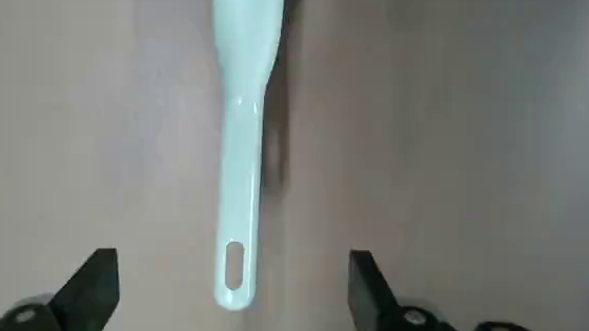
Up/down (gripper camera) from the gripper's centerline to the handle seen at (242,122): Up.
end effector to the handle seen at (242,122) axial: 2.9 inches.
